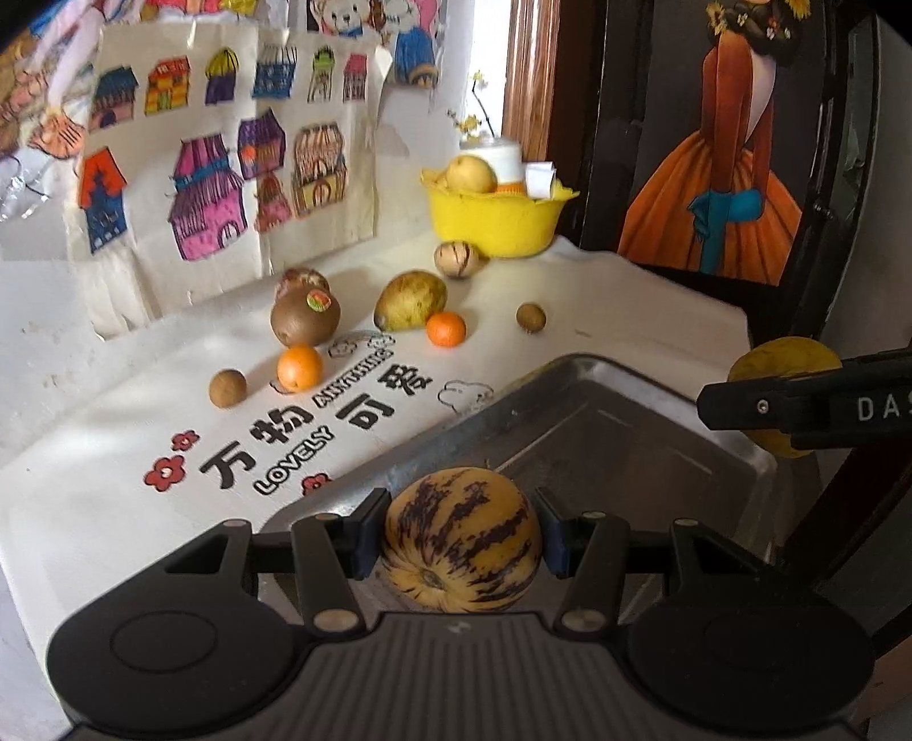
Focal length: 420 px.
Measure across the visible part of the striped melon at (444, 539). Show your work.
Actual size ~ 4.5 cm
Edges: (385, 539), (541, 539)
Apparent size = 541 - 385 = 156 px
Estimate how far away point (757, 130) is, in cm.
67.4
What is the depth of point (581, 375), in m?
0.337
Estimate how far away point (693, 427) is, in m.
0.287
